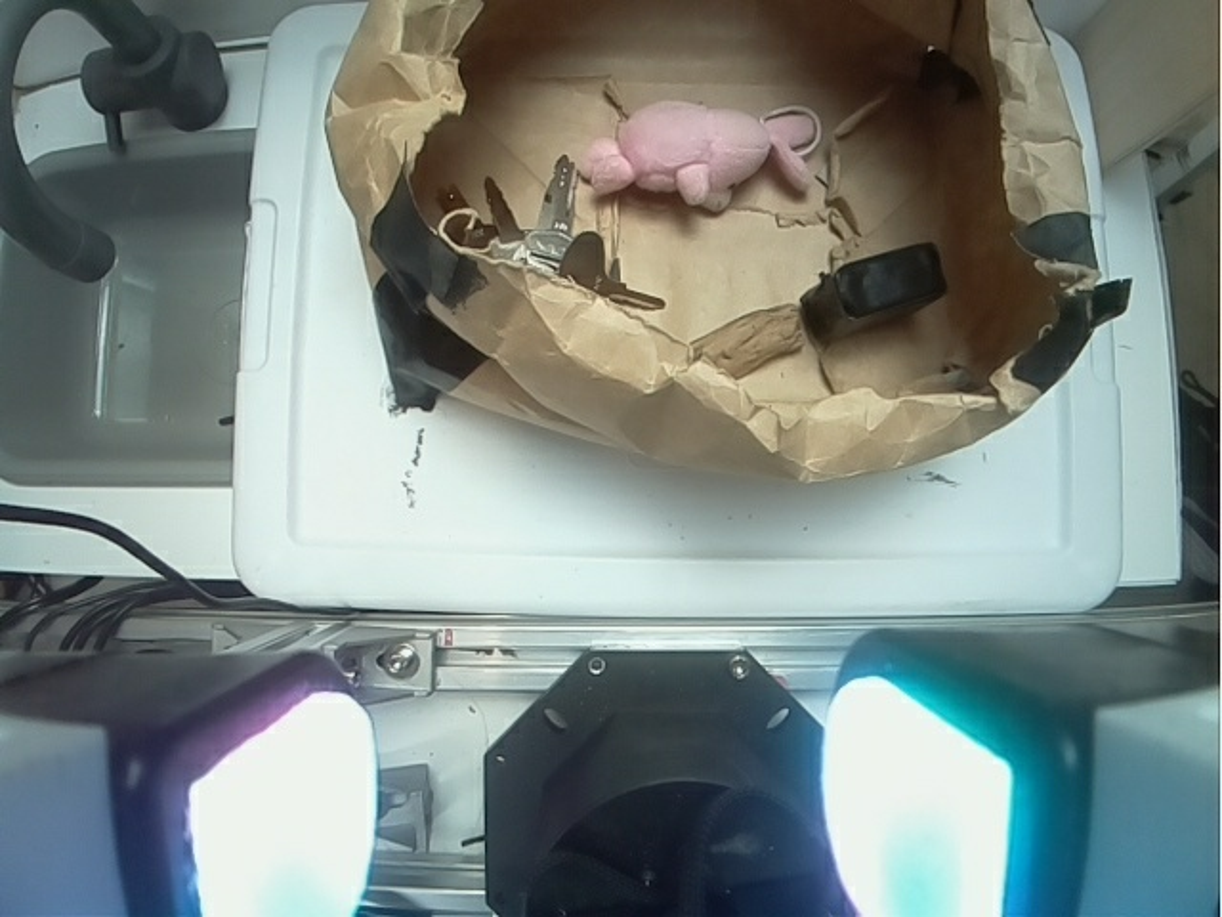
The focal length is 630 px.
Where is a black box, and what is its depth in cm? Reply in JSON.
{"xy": [877, 291], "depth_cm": 24.2}
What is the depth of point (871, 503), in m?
0.28
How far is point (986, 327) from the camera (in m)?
0.27
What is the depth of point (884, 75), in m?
0.28
